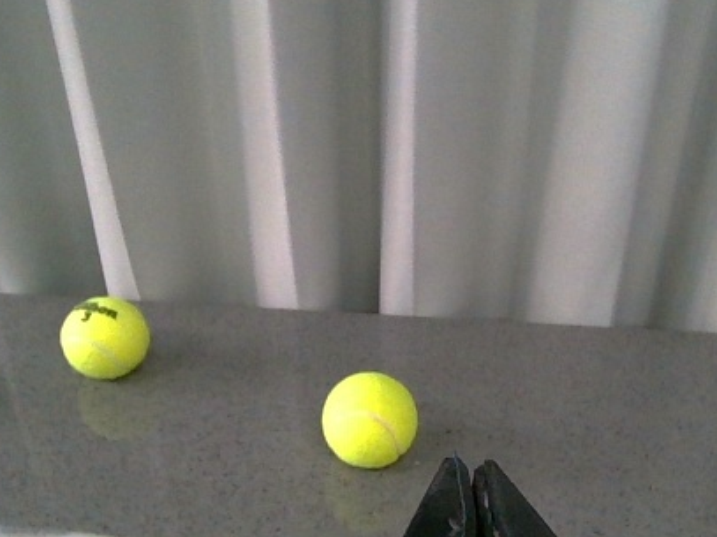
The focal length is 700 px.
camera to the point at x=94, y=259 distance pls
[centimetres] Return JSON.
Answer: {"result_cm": 74.2}
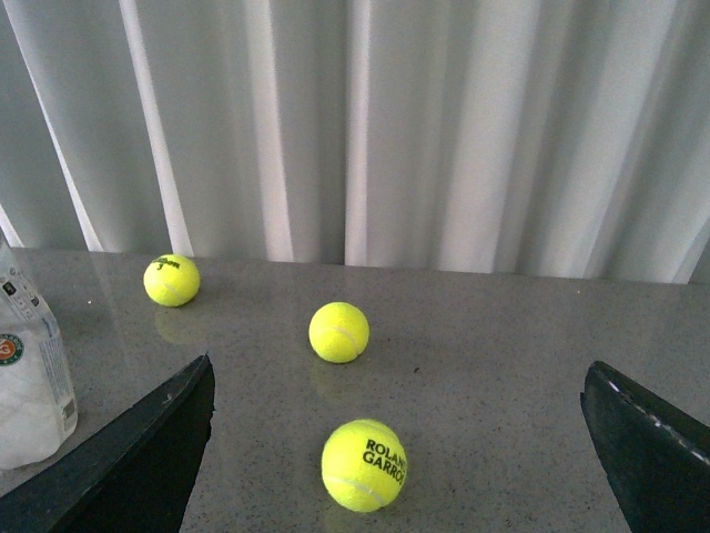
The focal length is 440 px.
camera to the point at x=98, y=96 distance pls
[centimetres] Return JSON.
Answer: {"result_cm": 60.5}
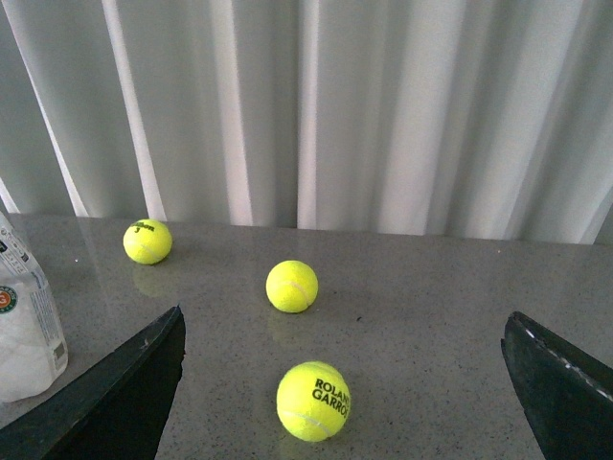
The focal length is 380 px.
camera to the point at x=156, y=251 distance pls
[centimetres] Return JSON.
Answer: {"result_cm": 56.7}
